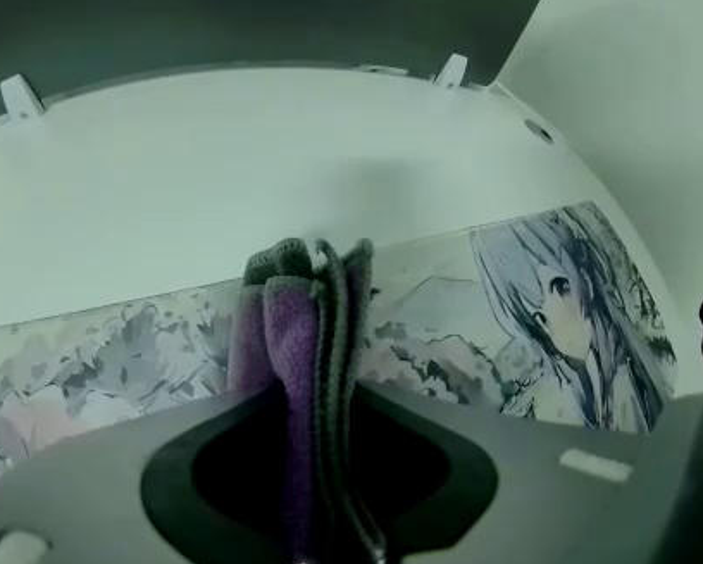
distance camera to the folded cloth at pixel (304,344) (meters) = 0.09
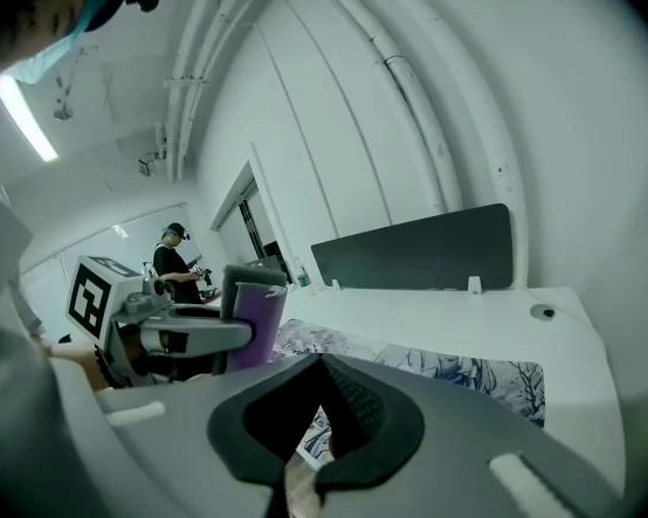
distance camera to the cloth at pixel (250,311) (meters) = 0.16
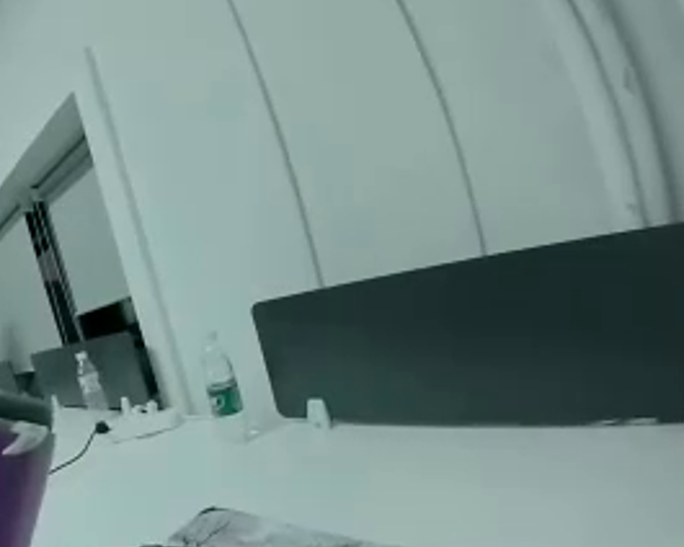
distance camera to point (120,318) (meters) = 1.32
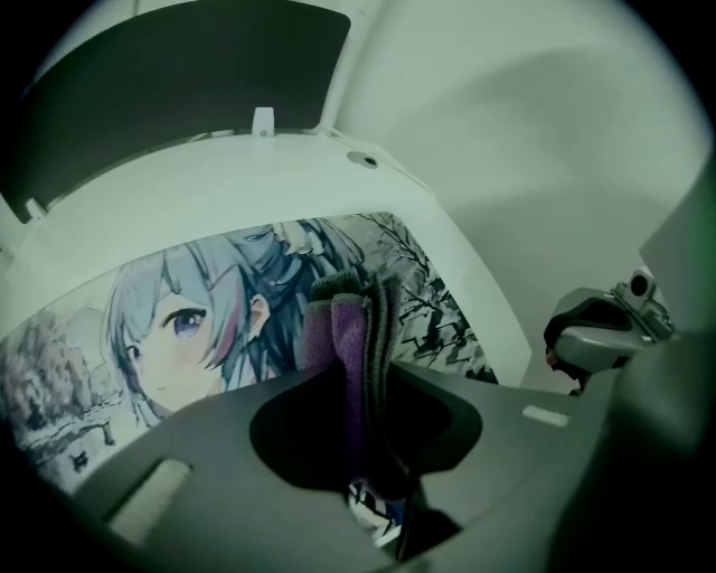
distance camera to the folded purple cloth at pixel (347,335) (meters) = 0.09
